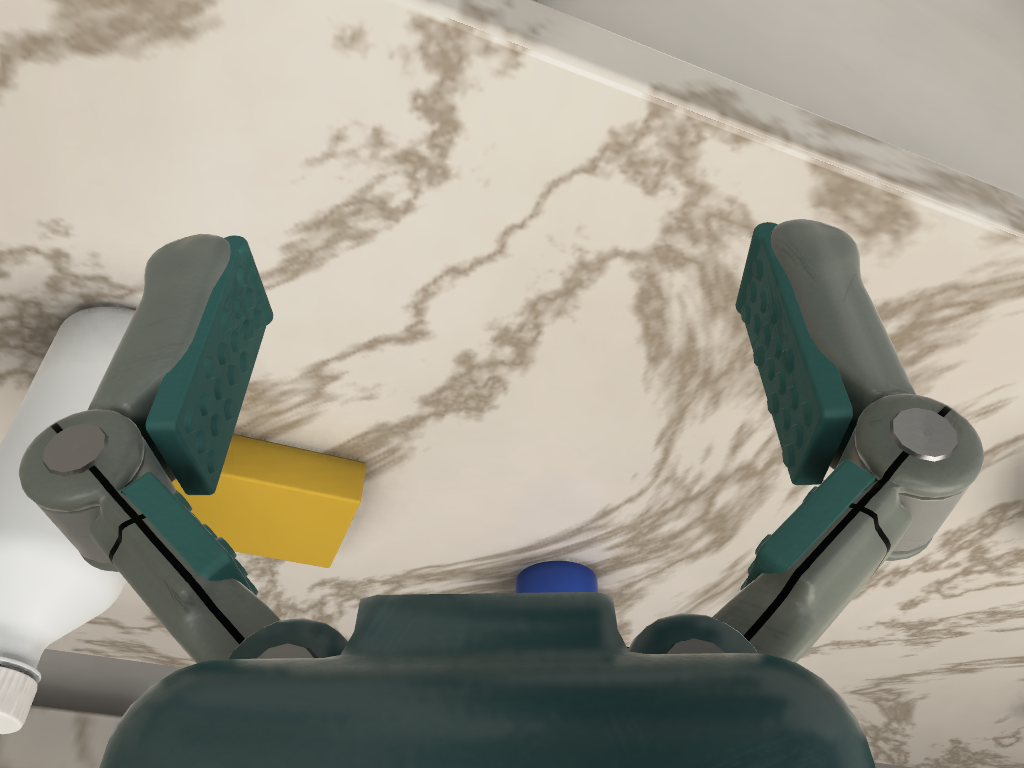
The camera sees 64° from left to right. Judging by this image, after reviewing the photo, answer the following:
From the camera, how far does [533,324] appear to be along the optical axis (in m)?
0.412

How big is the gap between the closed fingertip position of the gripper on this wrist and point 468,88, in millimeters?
218

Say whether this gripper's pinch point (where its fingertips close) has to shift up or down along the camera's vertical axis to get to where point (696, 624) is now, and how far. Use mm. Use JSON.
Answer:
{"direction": "down", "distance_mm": 39}

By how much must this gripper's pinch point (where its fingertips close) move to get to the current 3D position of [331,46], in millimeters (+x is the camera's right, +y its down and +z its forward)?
(-65, -108, 183)

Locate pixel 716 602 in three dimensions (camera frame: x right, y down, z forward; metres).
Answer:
(0.164, 0.175, 0.653)

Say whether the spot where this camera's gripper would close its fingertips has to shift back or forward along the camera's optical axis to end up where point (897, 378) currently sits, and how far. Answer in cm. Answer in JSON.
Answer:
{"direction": "back", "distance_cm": 2.6}

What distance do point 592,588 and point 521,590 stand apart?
52mm

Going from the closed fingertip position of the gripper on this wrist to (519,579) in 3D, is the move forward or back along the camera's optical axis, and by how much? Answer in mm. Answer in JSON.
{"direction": "forward", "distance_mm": 489}

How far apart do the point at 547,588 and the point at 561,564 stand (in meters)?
0.022

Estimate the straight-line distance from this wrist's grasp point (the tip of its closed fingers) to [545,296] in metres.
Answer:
0.280

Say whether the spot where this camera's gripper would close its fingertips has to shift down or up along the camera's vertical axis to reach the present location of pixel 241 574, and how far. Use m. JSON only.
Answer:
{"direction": "down", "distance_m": 0.037}

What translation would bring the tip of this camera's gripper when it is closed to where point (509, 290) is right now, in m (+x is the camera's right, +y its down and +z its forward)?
(0.000, -0.028, 0.276)

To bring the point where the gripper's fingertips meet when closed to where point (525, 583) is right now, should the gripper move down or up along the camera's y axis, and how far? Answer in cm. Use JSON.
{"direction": "down", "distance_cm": 16.4}

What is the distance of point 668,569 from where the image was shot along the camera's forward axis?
0.611 meters

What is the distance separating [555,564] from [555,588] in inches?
0.76

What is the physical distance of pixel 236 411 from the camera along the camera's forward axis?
10.9 cm

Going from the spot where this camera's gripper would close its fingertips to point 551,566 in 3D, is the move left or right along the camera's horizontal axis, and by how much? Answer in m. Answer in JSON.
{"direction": "right", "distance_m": 0.031}

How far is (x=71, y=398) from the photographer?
0.361 metres

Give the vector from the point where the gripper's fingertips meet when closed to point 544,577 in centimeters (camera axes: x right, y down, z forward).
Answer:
(2.5, 15.8, 47.2)

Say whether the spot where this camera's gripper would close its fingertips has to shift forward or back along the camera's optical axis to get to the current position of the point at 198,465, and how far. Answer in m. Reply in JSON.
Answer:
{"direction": "back", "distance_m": 0.020}
